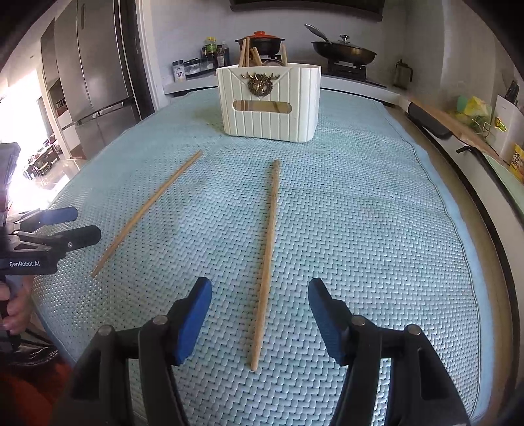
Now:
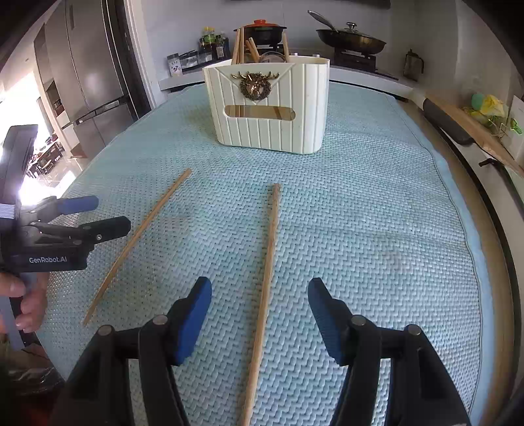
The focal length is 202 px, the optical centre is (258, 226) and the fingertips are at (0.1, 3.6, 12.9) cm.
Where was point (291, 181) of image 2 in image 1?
[289, 159]
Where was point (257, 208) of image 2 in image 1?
[261, 177]
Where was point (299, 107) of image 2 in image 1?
[295, 102]
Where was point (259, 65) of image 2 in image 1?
[264, 68]
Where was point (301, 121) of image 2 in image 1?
[296, 113]
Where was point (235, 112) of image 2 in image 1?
[241, 106]
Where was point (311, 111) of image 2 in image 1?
[305, 105]
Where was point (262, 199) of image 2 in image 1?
[264, 171]
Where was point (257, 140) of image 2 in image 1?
[259, 130]
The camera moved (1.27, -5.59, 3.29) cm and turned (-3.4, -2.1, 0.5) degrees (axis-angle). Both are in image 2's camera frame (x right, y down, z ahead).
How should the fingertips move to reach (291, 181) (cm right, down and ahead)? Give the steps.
Same point in image 1: (289, 159)
Lens distortion: too large to triangulate
Depth ≈ 22.0 cm
Right of the camera = (x − centre x) × depth ÷ focal length = (291 − 258) × 22.0 ÷ 202 = 3.6 cm
Down from the camera = (y − centre y) × depth ÷ focal length = (181 − 226) × 22.0 ÷ 202 = -4.9 cm
Offset = (right, down, depth) − fingertips = (3.6, -4.9, 22.0) − (0.1, 3.6, 12.9) = (3.5, -8.5, 9.1) cm
Would closing now pinch that exact spot? no
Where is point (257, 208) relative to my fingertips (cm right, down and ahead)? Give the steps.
Same point in image 1: (261, 177)
Lens distortion: small
Without the rotation = (261, 177) rotated by (3.4, 2.1, -0.5) degrees = (268, 164)
Disparity in y = 164 − 208 = -44 px
Pixels from centre = 164 − 226 = -62 px
Depth = (focal length × move down − pixels from centre × move ahead) ÷ disparity = (202 × (-5.59) − (-62) × 3.29) ÷ (-44) = (-1129.18 − (-203.98)) ÷ (-44) = -925.2 ÷ (-44) = 21.0 cm
Right of the camera = (x − centre x) × depth ÷ focal length = (257 − 258) × 21.0 ÷ 202 = -0.1 cm
Down from the camera = (y − centre y) × depth ÷ focal length = (208 − 226) × 21.0 ÷ 202 = -1.9 cm
Offset = (right, down, depth) − fingertips = (-0.1, -1.9, 21.0) − (0.1, 3.6, 12.9) = (-0.2, -5.5, 8.1) cm
Would closing now pinch that exact spot? no
